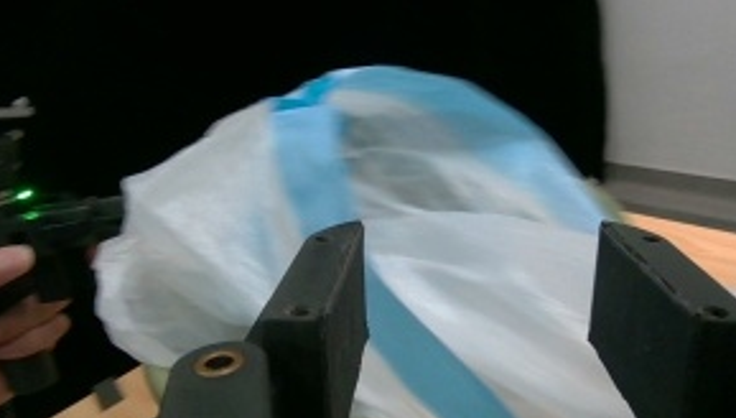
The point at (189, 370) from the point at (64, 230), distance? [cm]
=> I get 27.8cm.
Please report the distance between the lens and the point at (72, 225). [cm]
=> I'd estimate 31.0cm.
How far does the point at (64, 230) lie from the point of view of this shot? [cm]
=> Roughly 30.9cm.
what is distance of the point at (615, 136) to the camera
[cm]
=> Around 194.4cm.
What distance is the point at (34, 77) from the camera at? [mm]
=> Looks like 1085mm.
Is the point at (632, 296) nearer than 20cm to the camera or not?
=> Yes.
